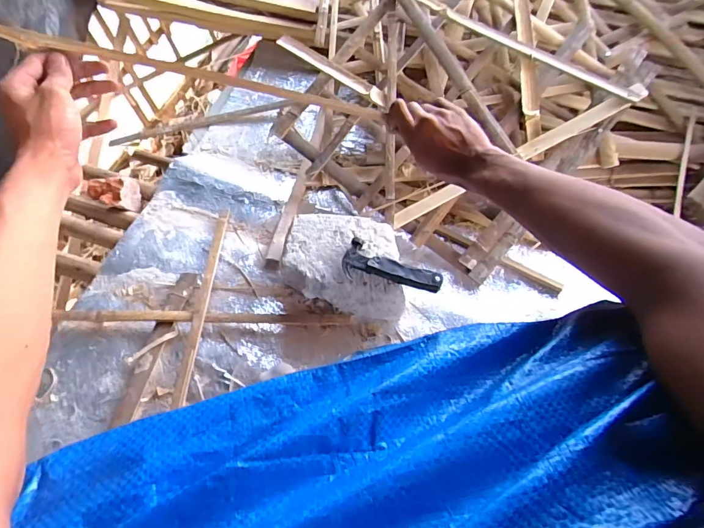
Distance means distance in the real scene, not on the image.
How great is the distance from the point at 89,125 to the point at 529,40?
2.400 ft

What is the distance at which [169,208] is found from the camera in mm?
843

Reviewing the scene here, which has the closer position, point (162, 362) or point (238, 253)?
point (162, 362)

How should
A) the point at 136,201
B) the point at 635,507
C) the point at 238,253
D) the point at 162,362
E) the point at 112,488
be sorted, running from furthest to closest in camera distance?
the point at 136,201 > the point at 238,253 > the point at 162,362 > the point at 112,488 > the point at 635,507

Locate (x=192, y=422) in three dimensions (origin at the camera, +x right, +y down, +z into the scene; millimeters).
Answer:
(-100, 99, 256)

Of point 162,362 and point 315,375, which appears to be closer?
point 315,375

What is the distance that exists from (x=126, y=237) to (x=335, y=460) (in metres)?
0.73

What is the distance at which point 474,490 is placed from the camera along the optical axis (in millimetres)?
218

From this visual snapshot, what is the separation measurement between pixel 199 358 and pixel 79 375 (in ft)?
0.64

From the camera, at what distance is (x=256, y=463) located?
0.23 m

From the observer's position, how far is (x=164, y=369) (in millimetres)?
664

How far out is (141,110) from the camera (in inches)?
60.29

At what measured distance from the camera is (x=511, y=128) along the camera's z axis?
2.517 ft

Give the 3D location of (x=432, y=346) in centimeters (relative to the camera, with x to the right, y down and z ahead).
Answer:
(5.7, 5.8, 28.6)

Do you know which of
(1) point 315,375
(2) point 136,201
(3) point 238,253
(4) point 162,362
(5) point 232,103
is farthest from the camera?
(5) point 232,103

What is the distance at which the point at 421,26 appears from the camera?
2.558ft

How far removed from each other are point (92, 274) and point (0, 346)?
1.977 ft

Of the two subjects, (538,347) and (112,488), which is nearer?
(112,488)

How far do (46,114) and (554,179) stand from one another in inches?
17.73

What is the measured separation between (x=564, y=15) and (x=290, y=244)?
2.428ft

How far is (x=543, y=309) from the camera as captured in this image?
0.71 m

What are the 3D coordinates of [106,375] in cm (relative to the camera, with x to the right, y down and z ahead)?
(-40.1, 18.1, 66.6)

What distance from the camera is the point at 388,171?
752 millimetres
